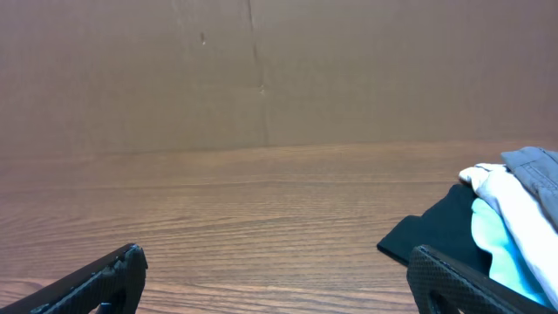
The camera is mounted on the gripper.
(1) What distance is the grey shorts at 536,170 from the robot's fingertips? [inches]
Solution: 14.7 inches
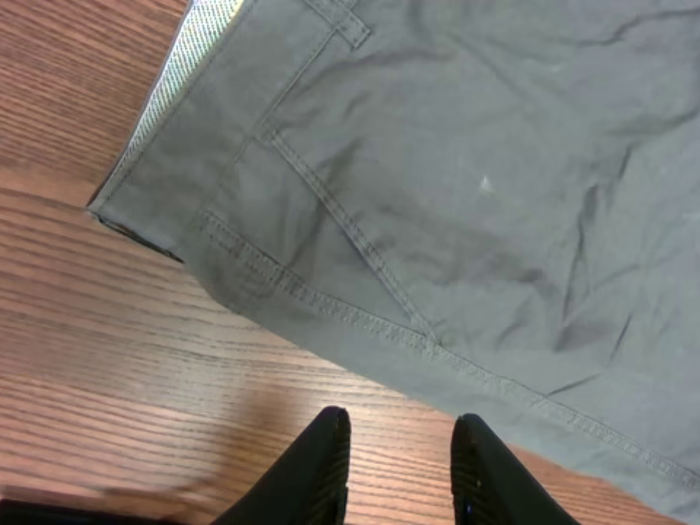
(2) What distance is the shorts at 521,174 from the robot's fingertips? [inches]
Solution: 7.6 inches
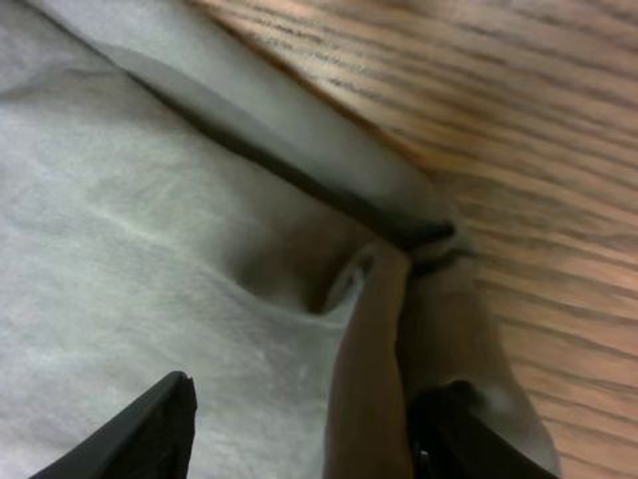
(3) What distance is the grey fabric at 72,200 from the robot's fingertips? [inches]
Solution: 3.1 inches
